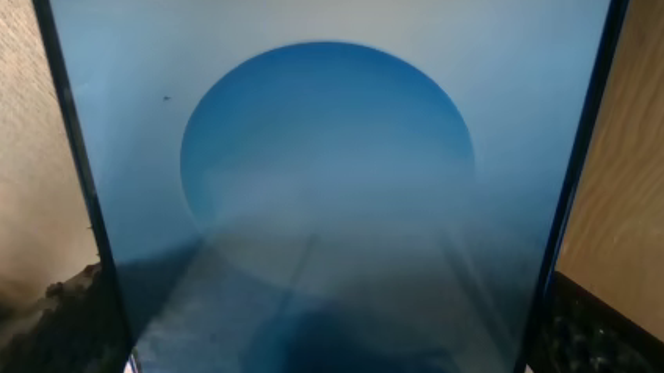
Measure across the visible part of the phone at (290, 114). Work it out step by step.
Real size: about 7.8 cm
Edges: (64, 114), (595, 114)
Size in the image = 595 - 64 = 531 px
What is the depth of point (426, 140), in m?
0.08
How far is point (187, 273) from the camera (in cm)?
8.8
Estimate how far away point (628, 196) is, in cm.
28.3
